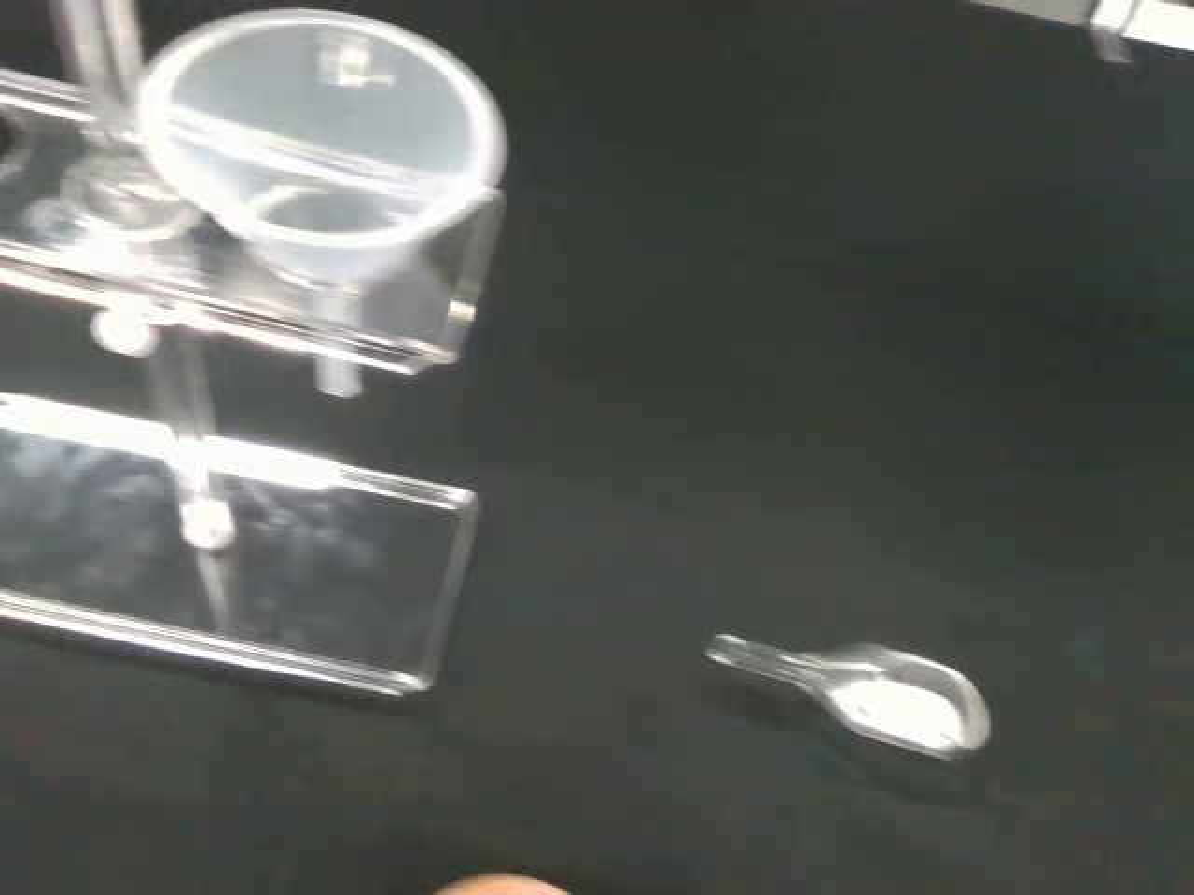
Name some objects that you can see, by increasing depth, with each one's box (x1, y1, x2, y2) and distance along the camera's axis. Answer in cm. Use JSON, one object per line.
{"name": "clear plastic funnel", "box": [140, 9, 506, 285], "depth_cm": 33.7}
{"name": "clear plastic scoop", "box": [707, 634, 991, 759], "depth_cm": 46.1}
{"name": "clear acrylic stand", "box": [0, 0, 504, 695], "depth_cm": 46.2}

